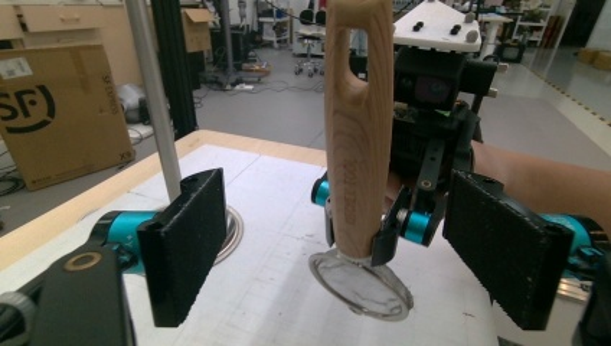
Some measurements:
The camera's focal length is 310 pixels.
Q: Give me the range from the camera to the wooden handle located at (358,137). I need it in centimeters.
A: 11.1 cm.
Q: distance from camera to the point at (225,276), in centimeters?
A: 34.5 cm.
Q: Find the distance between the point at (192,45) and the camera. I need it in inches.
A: 122.7 in.
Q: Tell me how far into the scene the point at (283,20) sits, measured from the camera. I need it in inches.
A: 187.6 in.
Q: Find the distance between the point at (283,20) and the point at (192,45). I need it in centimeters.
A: 210.8 cm.
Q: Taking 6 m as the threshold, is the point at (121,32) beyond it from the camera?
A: No.
